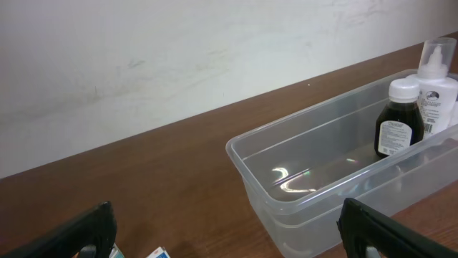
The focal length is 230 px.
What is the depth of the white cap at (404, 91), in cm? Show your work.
Actual size ~ 2.9 cm
Endpoints: (404, 79), (404, 102)
Size in the image = 102 - 79 = 23 px
Depth = focal length * actual size / size in the image = 230 * 2.9 / 23 = 29.0 cm
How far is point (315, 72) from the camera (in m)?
0.681
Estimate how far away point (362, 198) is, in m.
0.218
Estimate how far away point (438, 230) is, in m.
0.239
